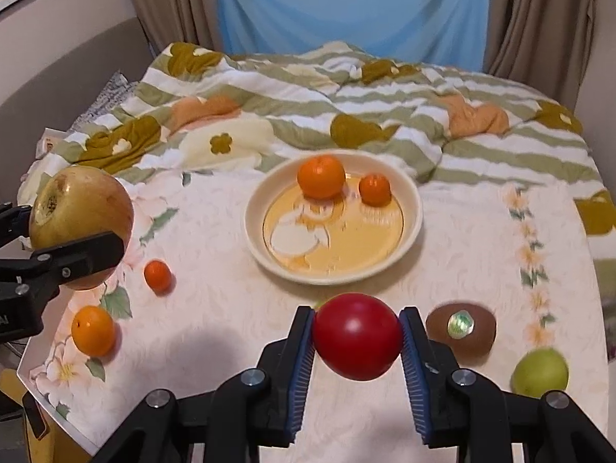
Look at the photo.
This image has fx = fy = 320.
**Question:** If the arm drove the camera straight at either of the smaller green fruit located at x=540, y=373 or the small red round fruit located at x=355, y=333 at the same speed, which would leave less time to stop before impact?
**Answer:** the small red round fruit

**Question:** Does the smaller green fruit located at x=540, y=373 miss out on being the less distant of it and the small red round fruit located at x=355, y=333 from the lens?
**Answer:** yes

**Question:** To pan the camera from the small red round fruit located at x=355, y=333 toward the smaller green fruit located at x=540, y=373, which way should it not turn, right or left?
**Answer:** left

